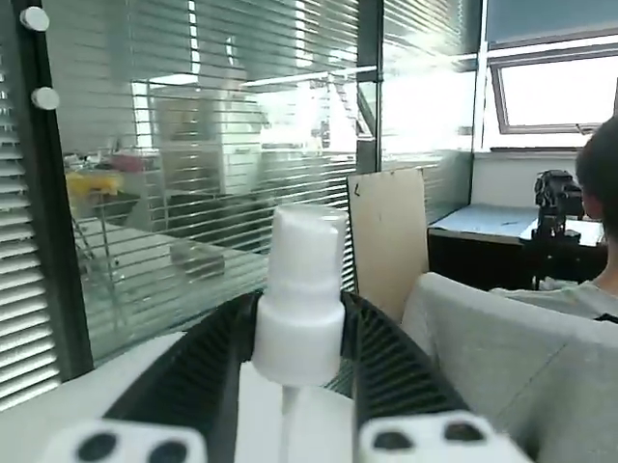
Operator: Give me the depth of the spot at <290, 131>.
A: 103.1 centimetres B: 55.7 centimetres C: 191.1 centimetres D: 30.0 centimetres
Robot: A: 103.1 centimetres
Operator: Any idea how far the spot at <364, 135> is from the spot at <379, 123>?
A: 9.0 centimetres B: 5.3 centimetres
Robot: A: 9.0 centimetres
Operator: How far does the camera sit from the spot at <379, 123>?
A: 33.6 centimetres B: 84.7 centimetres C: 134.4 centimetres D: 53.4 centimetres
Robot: C: 134.4 centimetres
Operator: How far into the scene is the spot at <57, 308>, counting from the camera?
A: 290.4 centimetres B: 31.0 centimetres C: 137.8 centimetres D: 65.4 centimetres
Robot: D: 65.4 centimetres
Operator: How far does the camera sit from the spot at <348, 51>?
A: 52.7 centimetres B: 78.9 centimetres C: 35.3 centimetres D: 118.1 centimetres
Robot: D: 118.1 centimetres
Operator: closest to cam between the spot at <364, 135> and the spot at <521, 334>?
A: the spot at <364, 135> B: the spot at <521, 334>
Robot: B: the spot at <521, 334>
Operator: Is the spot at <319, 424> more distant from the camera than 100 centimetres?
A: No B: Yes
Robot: A: No
